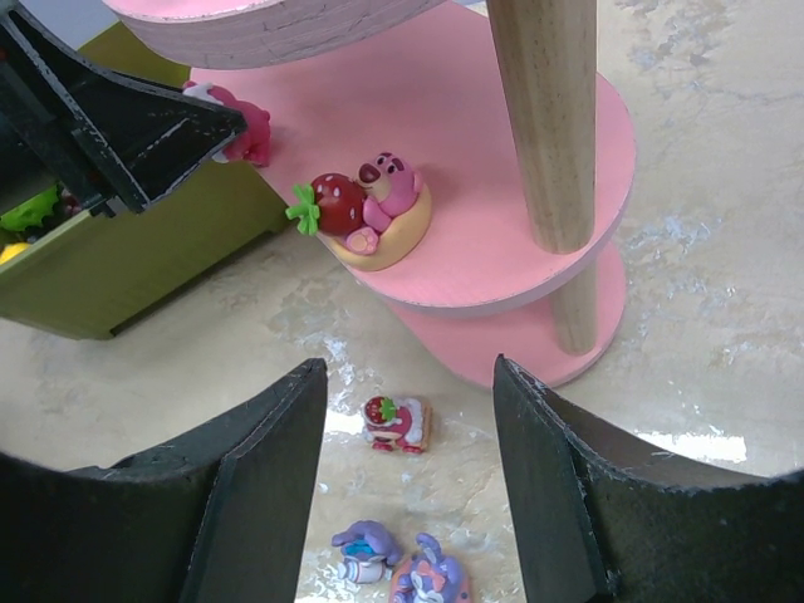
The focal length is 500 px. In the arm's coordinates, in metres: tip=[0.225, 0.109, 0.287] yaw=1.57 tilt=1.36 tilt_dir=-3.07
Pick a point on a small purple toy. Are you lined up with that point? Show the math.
Small purple toy: at (369, 549)
Going straight down, the gripper lands at: (528, 485)
Offset right in the picture ≈ -0.108 m
Offset up in the picture ≈ -0.045 m
Picture right, in the arm's axes = (cos(yaw), sin(yaw)) = (cos(1.57), sin(1.57)) = (0.001, 1.000)
Picture up, in the arm's axes = (-sin(yaw), cos(yaw)) = (-1.000, 0.001)
Move = offset right · picture right + offset up · picture up = -0.108 · (0.001, 1.000) + (-0.045) · (-1.000, 0.001) = (0.045, -0.108) m
New position = tip + move = (0.225, 0.109) + (0.045, -0.108) = (0.270, 0.001) m
Distance to move = √(0.045² + (-0.108)²) = 0.117 m
Lined up (within 0.02 m)? 0.117 ≥ 0.02, so no
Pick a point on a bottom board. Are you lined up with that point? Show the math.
Bottom board: at (467, 344)
Going straight down, the gripper lands at: (528, 485)
Offset right in the picture ≈ -0.034 m
Offset up in the picture ≈ 0.110 m
Picture right, in the arm's axes = (cos(yaw), sin(yaw)) = (cos(1.57), sin(1.57)) = (0.001, 1.000)
Picture up, in the arm's axes = (-sin(yaw), cos(yaw)) = (-1.000, 0.001)
Move = offset right · picture right + offset up · picture up = -0.034 · (0.001, 1.000) + 0.110 · (-1.000, 0.001) = (-0.110, -0.034) m
New position = tip + move = (0.225, 0.109) + (-0.110, -0.034) = (0.115, 0.075) m
Distance to move = √((-0.110)² + (-0.034)²) = 0.115 m
Lined up (within 0.02 m)? 0.115 ≥ 0.02, so no
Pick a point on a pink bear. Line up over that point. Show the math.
Pink bear: at (253, 145)
Going straight down, the gripper lands at: (528, 485)
Offset right in the picture ≈ -0.126 m
Offset up in the picture ≈ 0.187 m
Picture right, in the arm's axes = (cos(yaw), sin(yaw)) = (cos(1.57), sin(1.57)) = (0.001, 1.000)
Picture up, in the arm's axes = (-sin(yaw), cos(yaw)) = (-1.000, 0.001)
Move = offset right · picture right + offset up · picture up = -0.126 · (0.001, 1.000) + 0.187 · (-1.000, 0.001) = (-0.187, -0.126) m
New position = tip + move = (0.225, 0.109) + (-0.187, -0.126) = (0.038, -0.017) m
Distance to move = √((-0.187)² + (-0.126)²) = 0.225 m
Lined up already (within 0.02 m)? 0.225 ≥ 0.02, so no
